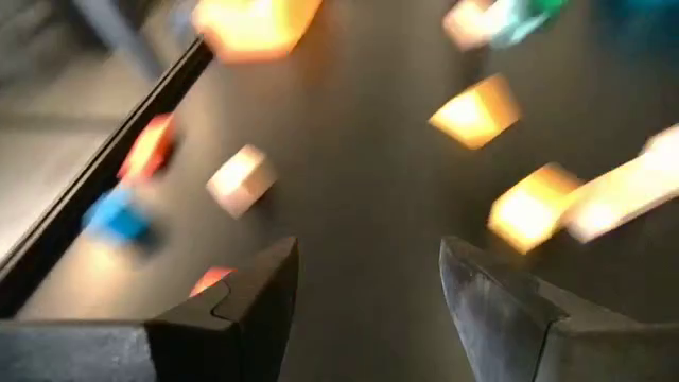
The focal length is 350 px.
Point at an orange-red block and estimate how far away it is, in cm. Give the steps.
Position in the image: (152, 146)
Opposite edges: (136, 142), (166, 158)
Apparent span = √((166 − 136)² + (158 − 142)²) = 34 px
Real span ≈ 3.6 cm
Distance from the camera = focal length × real span ÷ apparent span = 350 × 3.6 ÷ 34 = 37.1 cm
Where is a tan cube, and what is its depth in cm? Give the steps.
Position in the image: (480, 113)
Opposite edges: (462, 93), (492, 138)
Apparent span = √((492 − 462)² + (138 − 93)²) = 54 px
Real span ≈ 4.6 cm
Distance from the camera = focal length × real span ÷ apparent span = 350 × 4.6 ÷ 54 = 29.8 cm
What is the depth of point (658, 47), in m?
0.311
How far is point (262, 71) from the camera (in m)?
0.436
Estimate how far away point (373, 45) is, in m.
0.417
